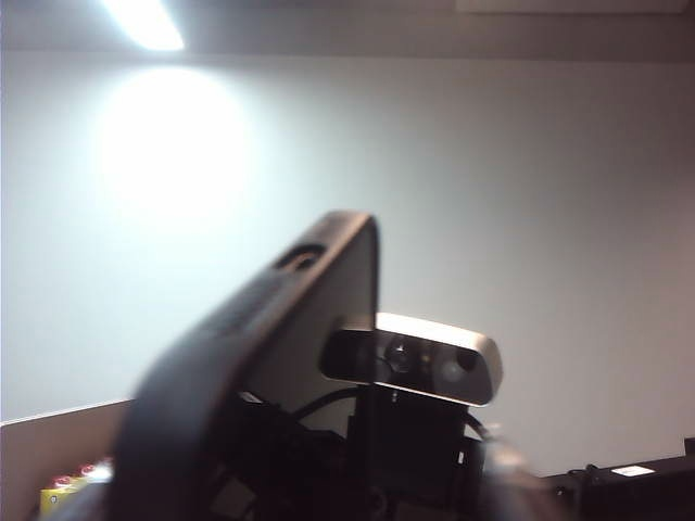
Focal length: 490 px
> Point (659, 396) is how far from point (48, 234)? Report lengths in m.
2.4 m
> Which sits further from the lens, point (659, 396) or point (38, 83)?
point (38, 83)
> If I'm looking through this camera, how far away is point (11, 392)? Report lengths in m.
2.0 m
